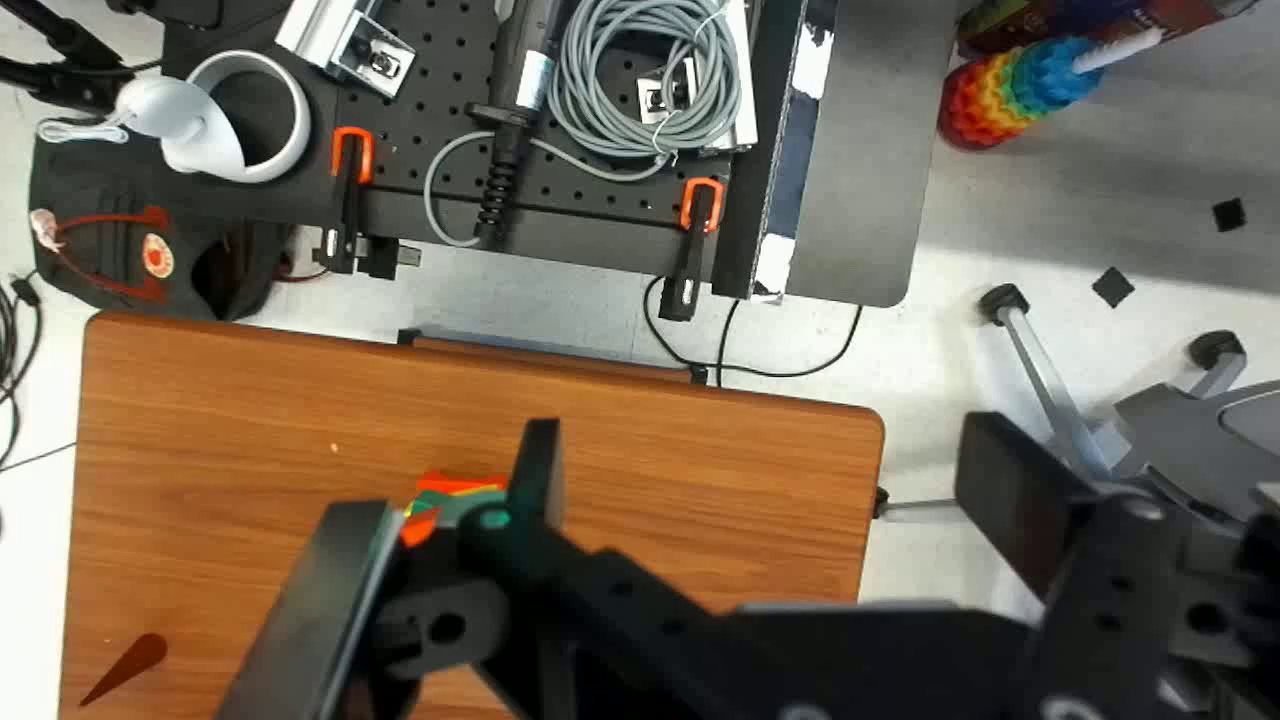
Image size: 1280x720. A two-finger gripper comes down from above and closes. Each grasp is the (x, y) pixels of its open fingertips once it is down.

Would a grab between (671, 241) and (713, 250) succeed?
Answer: Yes

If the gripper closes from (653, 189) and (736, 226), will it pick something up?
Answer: No

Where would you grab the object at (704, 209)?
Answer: [[664, 222], [719, 233]]

